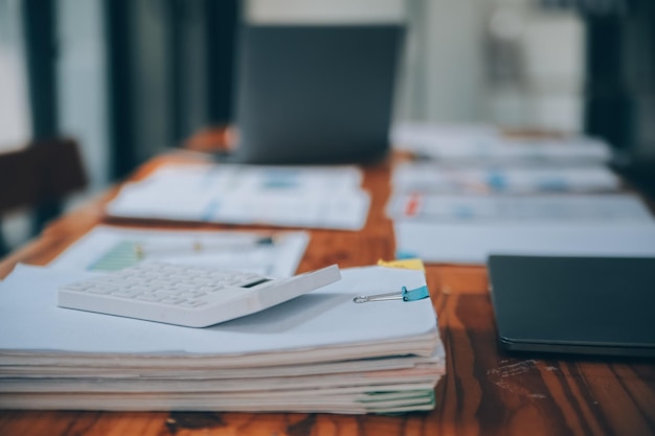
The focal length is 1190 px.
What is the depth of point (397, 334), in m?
0.810
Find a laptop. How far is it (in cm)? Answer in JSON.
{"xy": [314, 93], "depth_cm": 170.4}
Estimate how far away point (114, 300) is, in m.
0.875
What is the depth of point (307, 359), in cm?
81.6
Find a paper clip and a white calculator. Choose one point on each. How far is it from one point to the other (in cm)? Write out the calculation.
Paper clip: at (396, 295), depth: about 88.0 cm
White calculator: at (187, 292), depth: about 88.1 cm
Offset in the image plane: about 15.4 cm
Depth offset = 88.1 - 88.0 = 0.1 cm
Distance = sqrt(offset in the image plane^2 + depth offset^2) = sqrt(15.4^2 + 0.1^2) = 15.4 cm
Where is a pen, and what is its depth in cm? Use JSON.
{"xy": [201, 246], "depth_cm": 118.5}
